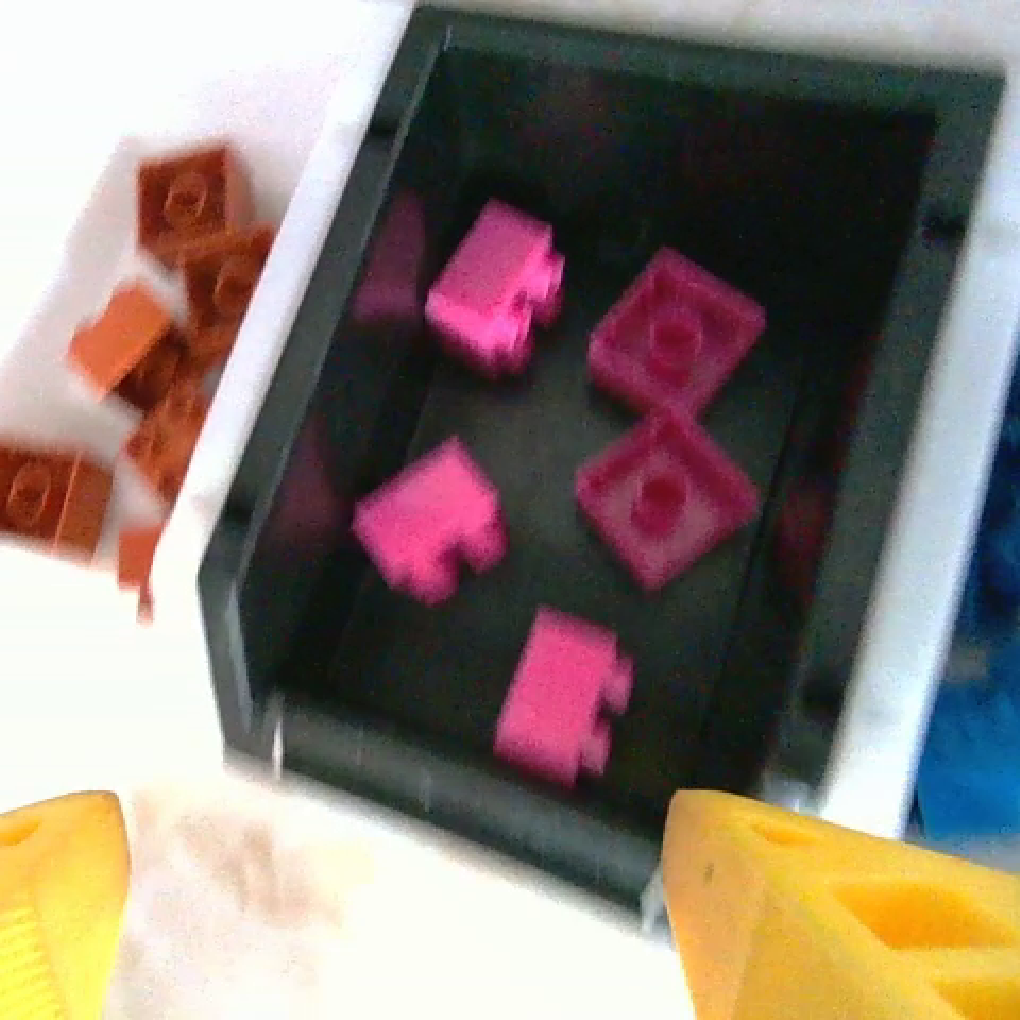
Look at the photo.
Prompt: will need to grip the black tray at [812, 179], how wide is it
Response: Somewhere near 118 mm.

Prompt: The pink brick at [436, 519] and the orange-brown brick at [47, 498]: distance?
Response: About 119 mm.

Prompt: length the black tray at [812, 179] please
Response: around 177 mm

